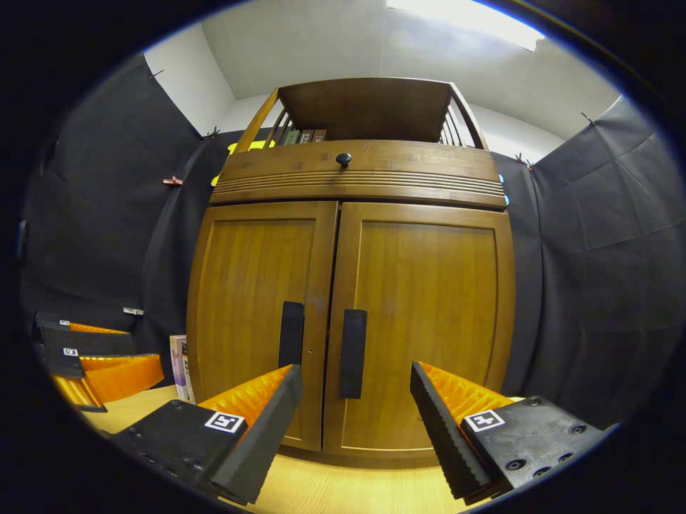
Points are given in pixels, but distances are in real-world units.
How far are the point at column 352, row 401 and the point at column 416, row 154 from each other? 47.5 centimeters
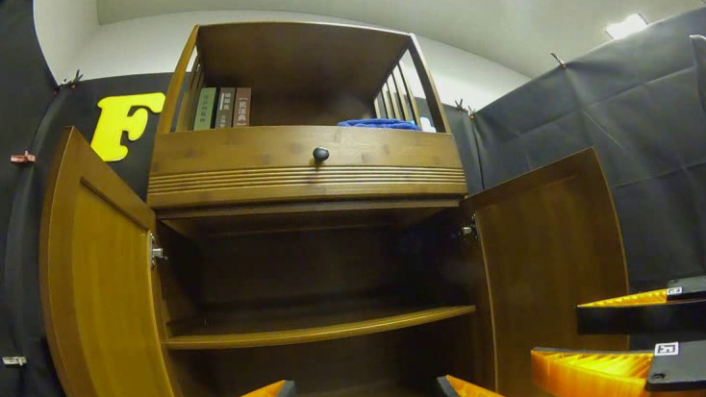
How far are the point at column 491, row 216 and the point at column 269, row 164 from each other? 37.5 centimeters
